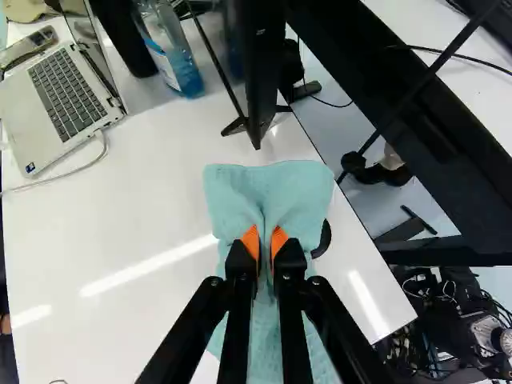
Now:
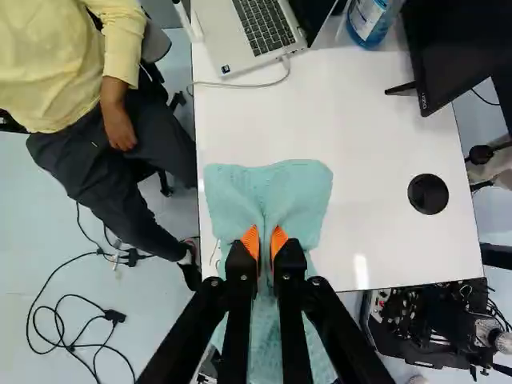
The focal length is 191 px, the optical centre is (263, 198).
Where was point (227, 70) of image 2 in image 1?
[32, 167]
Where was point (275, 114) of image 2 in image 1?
[96, 199]
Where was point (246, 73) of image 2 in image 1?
[58, 162]
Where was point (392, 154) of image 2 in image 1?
hidden
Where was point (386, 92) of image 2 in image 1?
[222, 134]
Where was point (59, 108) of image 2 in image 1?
out of view
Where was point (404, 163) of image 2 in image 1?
hidden
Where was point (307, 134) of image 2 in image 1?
[138, 210]
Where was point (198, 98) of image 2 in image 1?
[7, 207]
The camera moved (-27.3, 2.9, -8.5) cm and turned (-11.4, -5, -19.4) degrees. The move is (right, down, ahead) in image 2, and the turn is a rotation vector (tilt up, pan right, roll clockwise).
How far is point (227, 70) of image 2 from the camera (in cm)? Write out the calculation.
In image 1: (32, 167)
Lens distortion: too large to triangulate
Depth by eye ≈ 44.0 cm
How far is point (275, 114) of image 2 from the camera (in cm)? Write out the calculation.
In image 1: (96, 199)
Lens distortion: small
Without the rotation = (96, 199) rotated by (11.4, 5, 19.4) degrees = (131, 110)
Disparity in x = 131 − 275 = -144 px
Pixels from centre = 131 − 263 = -132 px
Depth = (focal length × move right − pixels from centre × move ahead) ÷ disparity = (191 × (-27.3) − (-132) × (-8.5)) ÷ (-144) = (-5214.3 − 1122) ÷ (-144) = -6336.3 ÷ (-144) = 44.0 cm
